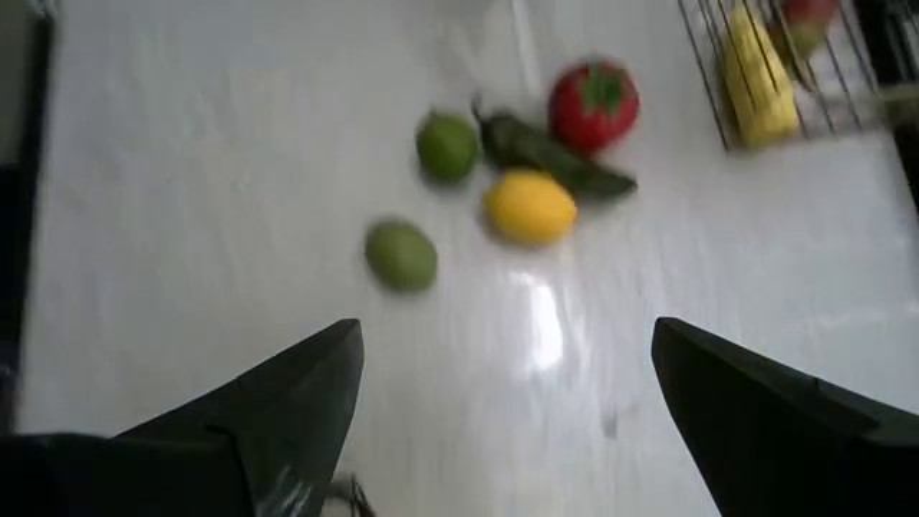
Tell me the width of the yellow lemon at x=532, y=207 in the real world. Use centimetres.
6.1
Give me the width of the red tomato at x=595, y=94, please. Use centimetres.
6.7
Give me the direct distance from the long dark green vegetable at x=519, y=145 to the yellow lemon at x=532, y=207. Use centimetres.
5.3
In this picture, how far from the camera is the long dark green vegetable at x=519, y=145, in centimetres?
35.4
